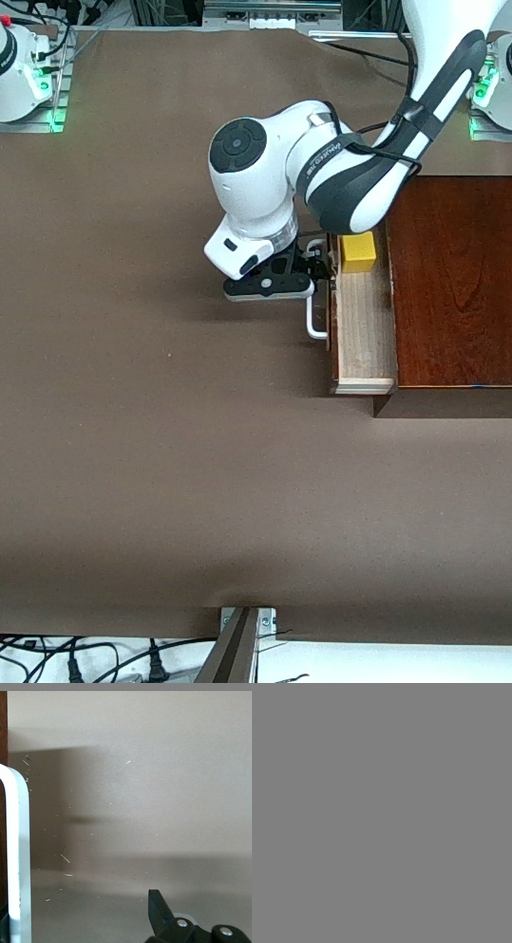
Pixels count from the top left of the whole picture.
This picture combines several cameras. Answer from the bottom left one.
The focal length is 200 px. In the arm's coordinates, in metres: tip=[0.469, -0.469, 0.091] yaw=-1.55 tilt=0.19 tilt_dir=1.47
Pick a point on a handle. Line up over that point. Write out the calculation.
Handle: pixel (18, 848)
Where the gripper would land: (109, 862)
Error right in the image: about -0.025 m
Error up in the image: about 0.051 m
Image right, in the arm's axes = (cos(yaw), sin(yaw)) = (cos(-1.55), sin(-1.55)) = (0.021, -1.000)
Image up, in the arm's axes = (-sin(yaw), cos(yaw)) = (1.000, 0.021)
Move = error right * image right + error up * image up = -0.025 * (0.021, -1.000) + 0.051 * (1.000, 0.021) = (0.050, 0.026) m
Target = tip + move = (0.469, -0.469) + (0.050, 0.026) = (0.519, -0.443) m
Length of the move = sqrt(0.050^2 + 0.026^2) = 0.056 m
Lined up before moving (within 0.02 m)? 0.056 >= 0.02, so no
